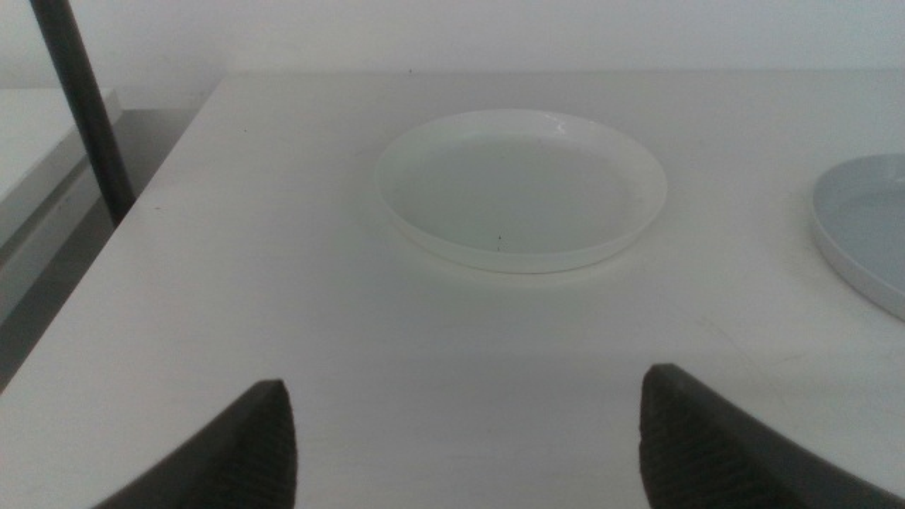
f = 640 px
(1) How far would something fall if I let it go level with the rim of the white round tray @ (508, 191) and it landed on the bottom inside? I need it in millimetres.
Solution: Approx. 15 millimetres
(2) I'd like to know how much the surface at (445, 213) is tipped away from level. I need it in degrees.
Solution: Approx. 1°
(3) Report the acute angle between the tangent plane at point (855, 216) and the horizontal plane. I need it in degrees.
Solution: Approx. 4°
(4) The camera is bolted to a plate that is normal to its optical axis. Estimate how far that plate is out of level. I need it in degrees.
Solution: Approx. 54°
